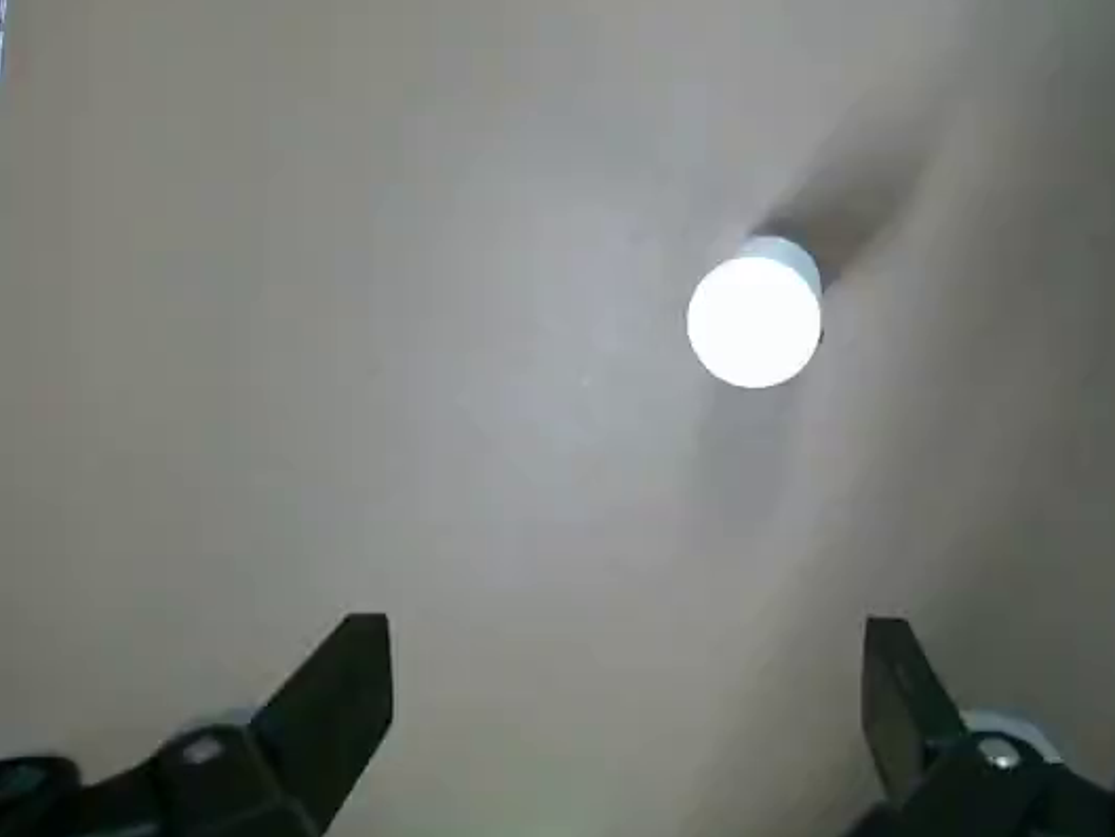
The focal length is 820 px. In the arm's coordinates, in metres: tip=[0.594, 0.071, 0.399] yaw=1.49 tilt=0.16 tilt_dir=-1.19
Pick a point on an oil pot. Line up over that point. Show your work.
Oil pot: at (755, 317)
Where the gripper would land: (736, 378)
Error right in the picture ≈ 0.009 m
Error up in the picture ≈ 0.029 m
Picture right, in the arm's axes = (cos(yaw), sin(yaw)) = (cos(1.49), sin(1.49)) = (0.081, 0.997)
Picture up, in the arm's axes = (-sin(yaw), cos(yaw)) = (-0.997, 0.081)
Move = error right × picture right + error up × picture up = 0.009 × (0.081, 0.997) + 0.029 × (-0.997, 0.081) = (-0.028, 0.011) m
New position = tip + move = (0.594, 0.071) + (-0.028, 0.011) = (0.566, 0.082) m
Distance to move = √((-0.028)² + 0.011²) = 0.030 m
Lined up before moving (within 0.02 m)? 0.030 ≥ 0.02, so no
